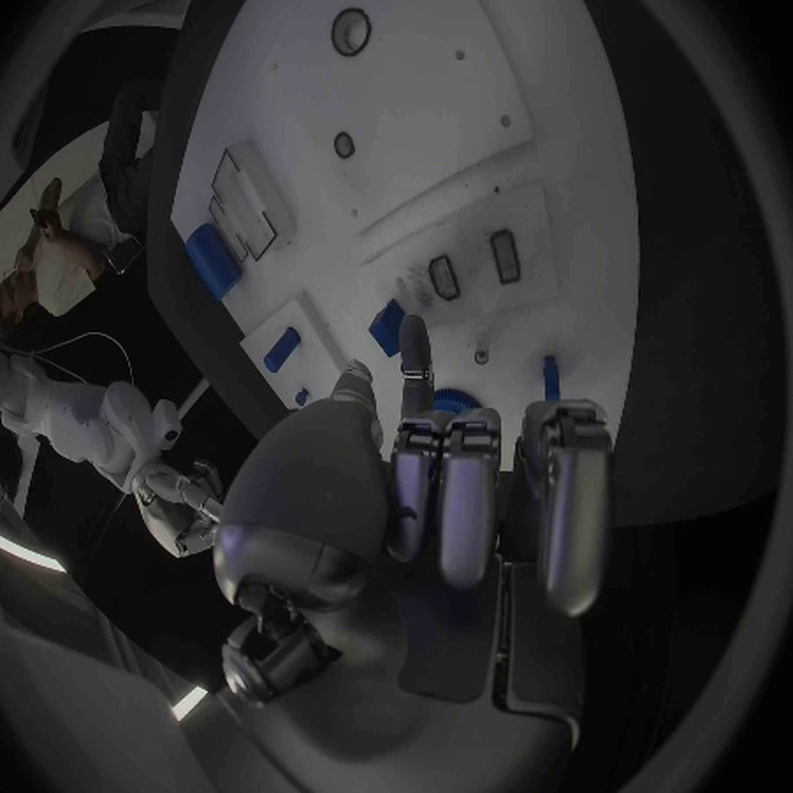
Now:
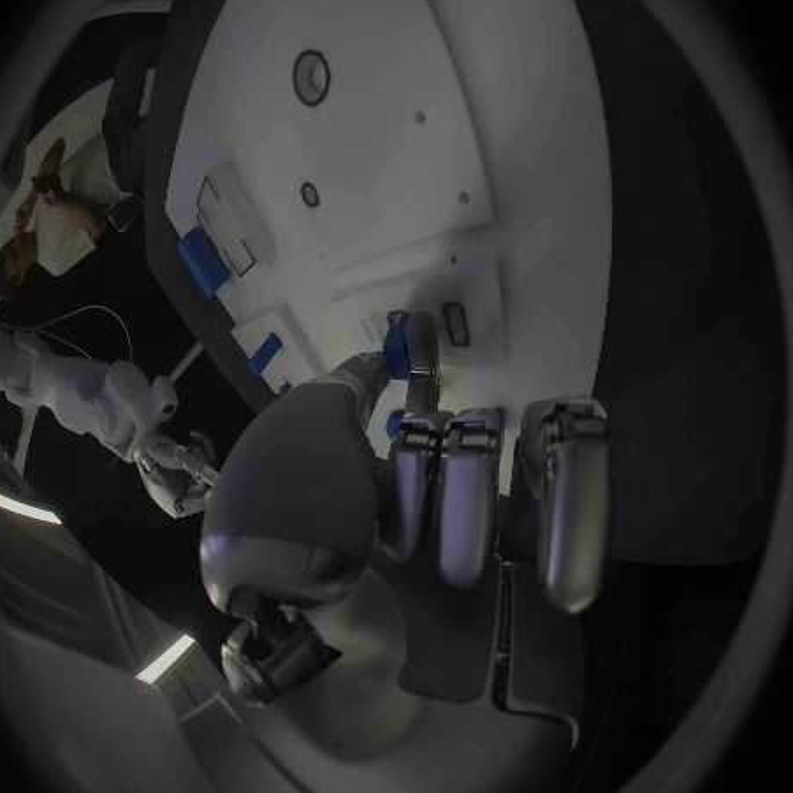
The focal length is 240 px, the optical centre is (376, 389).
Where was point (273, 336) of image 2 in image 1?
[290, 331]
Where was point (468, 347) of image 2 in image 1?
[519, 281]
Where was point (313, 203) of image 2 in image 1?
[348, 153]
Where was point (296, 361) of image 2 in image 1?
[316, 354]
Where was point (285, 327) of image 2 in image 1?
[305, 315]
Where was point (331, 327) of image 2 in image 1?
[358, 306]
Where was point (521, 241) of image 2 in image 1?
[558, 161]
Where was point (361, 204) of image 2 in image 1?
[401, 143]
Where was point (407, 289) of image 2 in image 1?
[450, 228]
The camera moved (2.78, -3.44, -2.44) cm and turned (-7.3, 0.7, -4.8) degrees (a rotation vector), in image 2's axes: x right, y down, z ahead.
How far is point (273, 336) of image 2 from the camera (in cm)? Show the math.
In image 1: (290, 331)
Lens distortion: too large to triangulate
Estimated depth: about 23.0 cm
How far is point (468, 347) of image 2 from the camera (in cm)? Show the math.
In image 1: (519, 281)
Lens distortion: too large to triangulate
Estimated depth: about 13.0 cm
